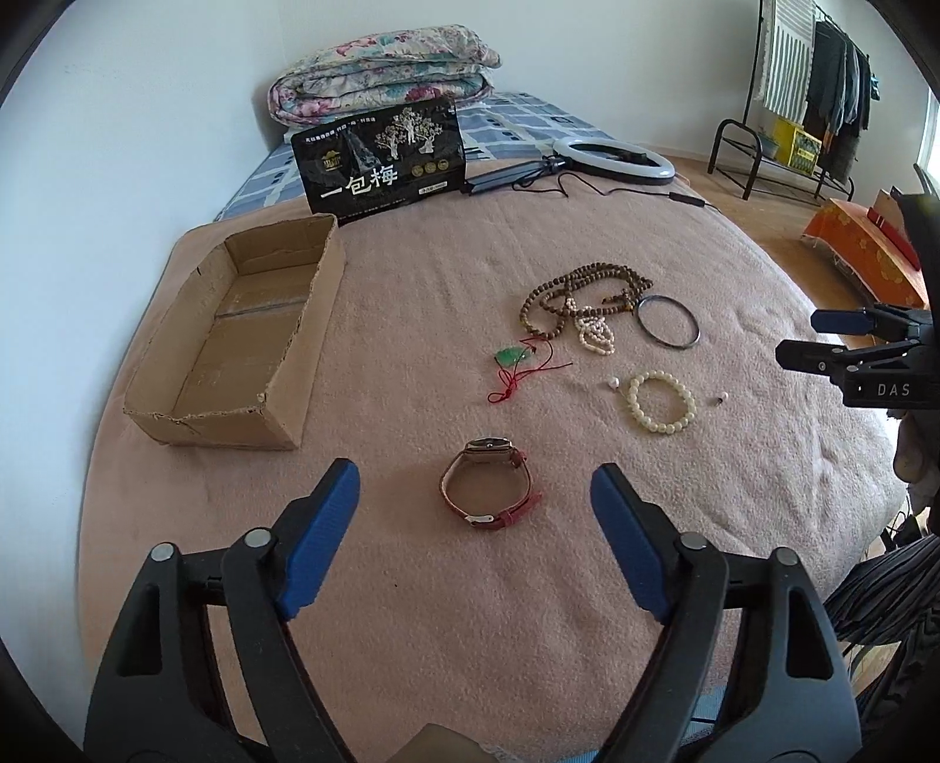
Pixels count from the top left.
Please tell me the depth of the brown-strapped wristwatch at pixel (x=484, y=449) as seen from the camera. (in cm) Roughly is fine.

approximately 25 cm

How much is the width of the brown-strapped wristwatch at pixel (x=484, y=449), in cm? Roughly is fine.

approximately 6 cm

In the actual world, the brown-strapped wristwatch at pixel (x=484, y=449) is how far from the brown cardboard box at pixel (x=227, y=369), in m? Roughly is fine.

approximately 0.28 m

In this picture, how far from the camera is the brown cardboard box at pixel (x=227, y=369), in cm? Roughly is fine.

approximately 32 cm

